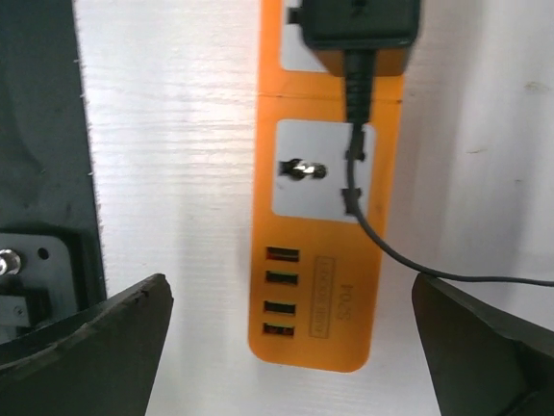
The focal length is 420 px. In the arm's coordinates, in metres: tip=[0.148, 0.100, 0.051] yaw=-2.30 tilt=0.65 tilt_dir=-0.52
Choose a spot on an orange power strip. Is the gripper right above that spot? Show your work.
Orange power strip: pixel (316, 255)
Going straight down, the gripper lands at: (296, 276)
Gap right in the image ≈ 0.008 m
Gap up in the image ≈ 0.008 m
Image right, in the arm's axes = (cos(yaw), sin(yaw)) = (cos(-2.30), sin(-2.30)) = (-0.666, -0.746)
Image up, in the arm's axes = (-sin(yaw), cos(yaw)) = (0.746, -0.666)
Move = gap right × image right + gap up × image up = 0.008 × (-0.666, -0.746) + 0.008 × (0.746, -0.666) = (0.001, -0.011) m
New position = tip + move = (0.148, 0.100) + (0.001, -0.011) = (0.149, 0.089) m
Distance to move = √(0.001² + (-0.011)²) = 0.011 m
Lined up (within 0.02 m)? 0.011 < 0.02, so yes
